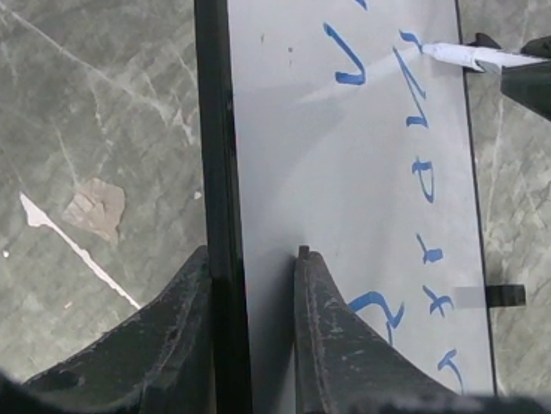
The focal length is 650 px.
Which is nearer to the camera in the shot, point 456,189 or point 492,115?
point 456,189

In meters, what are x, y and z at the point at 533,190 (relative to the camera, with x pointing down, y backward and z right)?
(-0.011, -0.420, 0.170)

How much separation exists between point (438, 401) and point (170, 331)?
6.7 cm

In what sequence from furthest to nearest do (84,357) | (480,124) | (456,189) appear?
(480,124), (456,189), (84,357)

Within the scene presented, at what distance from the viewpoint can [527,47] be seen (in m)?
0.255

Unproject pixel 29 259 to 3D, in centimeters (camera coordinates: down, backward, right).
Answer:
(2.9, -36.2, -13.7)

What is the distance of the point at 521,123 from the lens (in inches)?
16.67

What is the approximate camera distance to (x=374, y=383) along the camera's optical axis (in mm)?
77

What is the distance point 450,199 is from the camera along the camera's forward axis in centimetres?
31.9

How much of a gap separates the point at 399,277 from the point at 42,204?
226 millimetres

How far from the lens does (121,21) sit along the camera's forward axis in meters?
0.384

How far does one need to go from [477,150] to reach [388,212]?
220 mm

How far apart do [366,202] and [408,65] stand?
0.092 metres

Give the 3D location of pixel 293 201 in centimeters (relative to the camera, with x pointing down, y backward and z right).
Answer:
(-0.1, -14.9, 0.4)

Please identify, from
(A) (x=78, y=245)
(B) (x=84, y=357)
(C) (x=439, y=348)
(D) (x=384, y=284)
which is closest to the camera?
(B) (x=84, y=357)

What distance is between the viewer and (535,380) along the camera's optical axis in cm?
40.7

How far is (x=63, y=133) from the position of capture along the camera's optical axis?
0.372 meters

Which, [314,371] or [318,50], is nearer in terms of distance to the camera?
[314,371]

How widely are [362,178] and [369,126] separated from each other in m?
0.021

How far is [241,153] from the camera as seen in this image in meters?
0.128

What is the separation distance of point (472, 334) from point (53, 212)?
0.238 metres

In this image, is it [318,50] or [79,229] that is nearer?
[318,50]

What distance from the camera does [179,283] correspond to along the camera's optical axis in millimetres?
118
